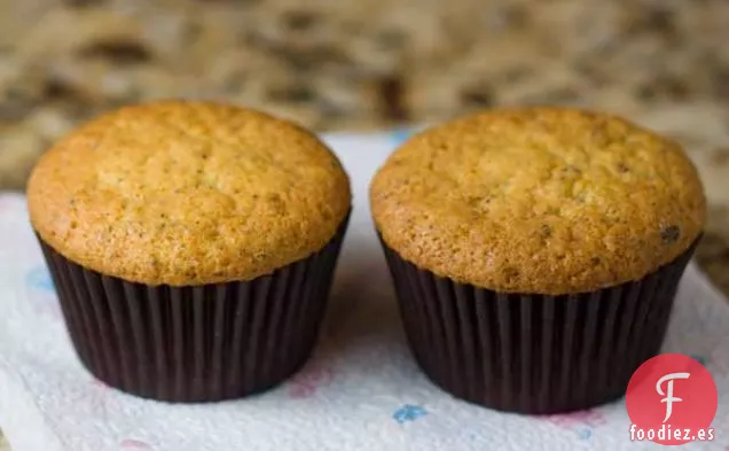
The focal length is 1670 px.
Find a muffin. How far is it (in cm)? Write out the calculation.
Position in the image: (535, 251)
Edges: (396, 288), (705, 208)
Size in pixels = sqrt((705 - 396)**2 + (288 - 208)**2) = 319 px
Physical size ~ 6.8 cm
Distance from the camera = focal length * physical size / size in pixels = 1670 * 6.8 / 319 = 35.6 cm
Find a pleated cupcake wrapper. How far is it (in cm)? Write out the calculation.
Position in the image: (534, 339)
Edges: (406, 334), (663, 339)
Size in pixels = sqrt((663 - 406)**2 + (339 - 334)**2) = 257 px
Physical size ~ 5.5 cm
Distance from the camera = focal length * physical size / size in pixels = 1670 * 5.5 / 257 = 35.7 cm
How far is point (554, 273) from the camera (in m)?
0.337
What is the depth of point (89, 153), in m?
0.367
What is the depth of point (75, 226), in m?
0.346
